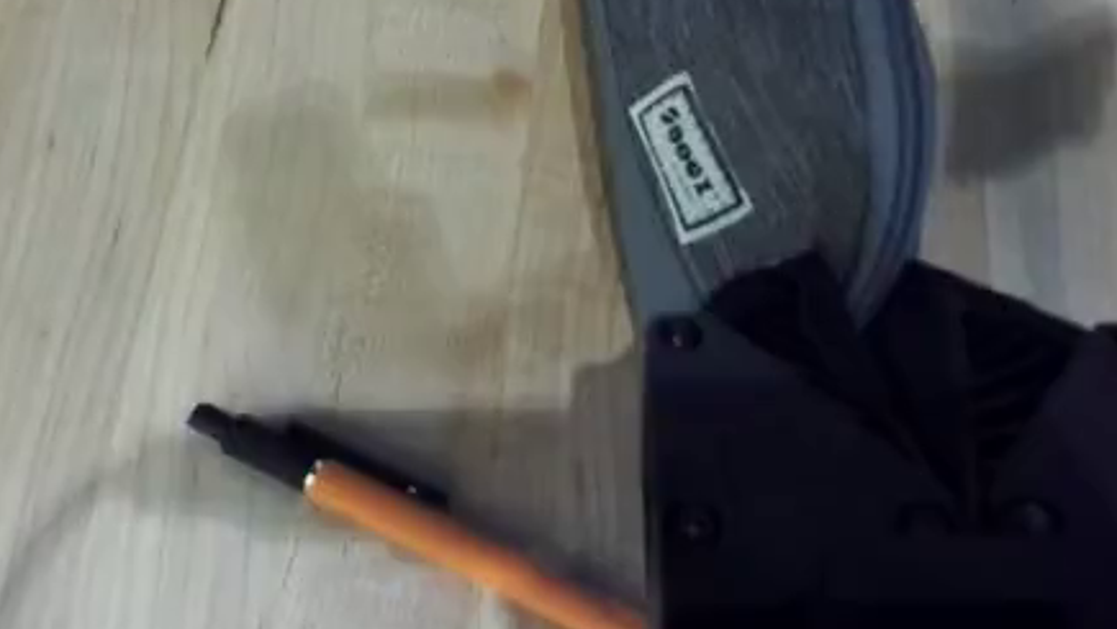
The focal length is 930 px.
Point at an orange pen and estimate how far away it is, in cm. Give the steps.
Location: (350, 483)
Endpoints: (411, 550), (440, 493)
Apparent size = √((440 − 411)² + (550 − 493)²) = 64 px
Actual size ≈ 1.5 cm
Depth = focal length × actual size / apparent size = 930 × 1.5 / 64 = 21.8 cm
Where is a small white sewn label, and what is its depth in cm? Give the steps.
Location: (710, 201)
Endpoints: (651, 93), (719, 229)
Apparent size = √((719 − 651)² + (229 − 93)²) = 152 px
Actual size ≈ 3.6 cm
Depth = focal length × actual size / apparent size = 930 × 3.6 / 152 = 22.0 cm
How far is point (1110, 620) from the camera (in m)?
0.098
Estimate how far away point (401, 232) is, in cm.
25.1
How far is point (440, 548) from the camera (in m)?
0.219
